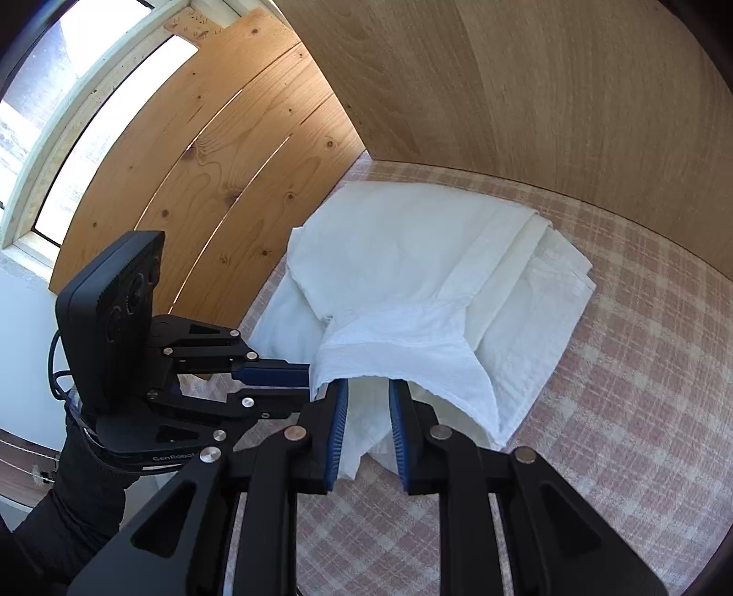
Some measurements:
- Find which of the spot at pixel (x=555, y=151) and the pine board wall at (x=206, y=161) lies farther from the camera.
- the pine board wall at (x=206, y=161)
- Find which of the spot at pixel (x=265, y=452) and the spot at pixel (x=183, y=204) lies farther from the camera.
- the spot at pixel (x=183, y=204)
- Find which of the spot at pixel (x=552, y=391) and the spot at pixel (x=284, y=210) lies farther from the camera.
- the spot at pixel (x=284, y=210)
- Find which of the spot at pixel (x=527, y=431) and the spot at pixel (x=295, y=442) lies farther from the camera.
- the spot at pixel (x=527, y=431)
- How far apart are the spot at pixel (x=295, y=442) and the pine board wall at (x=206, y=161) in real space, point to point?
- 31.7 cm
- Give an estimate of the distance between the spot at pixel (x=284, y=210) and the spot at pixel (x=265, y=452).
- 31.1 cm
